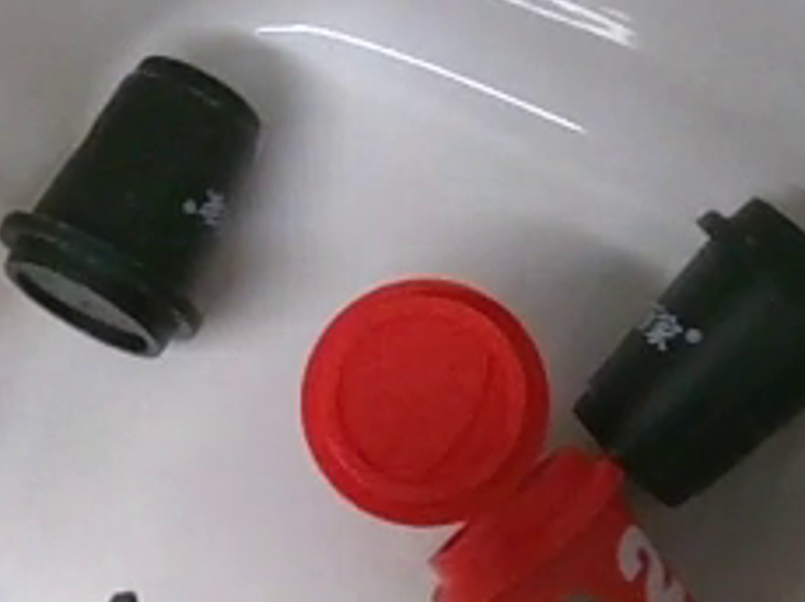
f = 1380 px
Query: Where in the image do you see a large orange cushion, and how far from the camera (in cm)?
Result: I can't see the large orange cushion here.
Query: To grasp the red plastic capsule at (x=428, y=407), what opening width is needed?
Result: 3.6 centimeters
